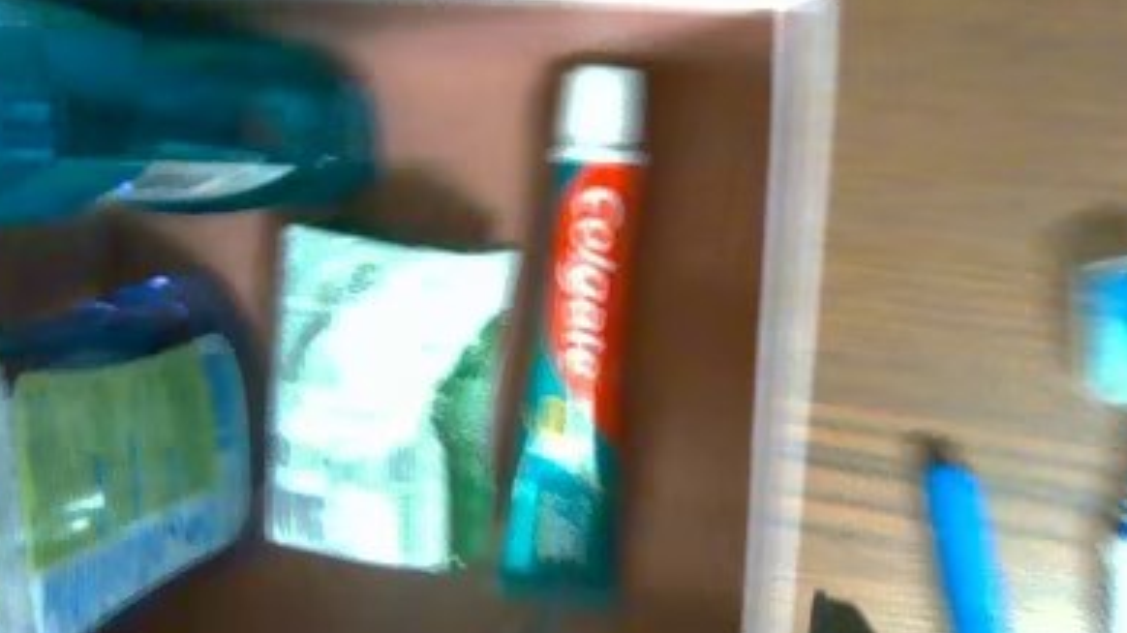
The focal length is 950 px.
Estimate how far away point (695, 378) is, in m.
0.256
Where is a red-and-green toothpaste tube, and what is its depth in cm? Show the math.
Position in the image: (567, 489)
Edge pixels: (556, 595), (592, 64)
Apparent span = √((592 − 556)² + (595 − 64)²) = 532 px
Physical span ≈ 14.1 cm
Distance from the camera = focal length × physical span / apparent span = 950 × 14.1 / 532 = 25.2 cm
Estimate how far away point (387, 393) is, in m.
0.236
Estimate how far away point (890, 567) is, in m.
0.257
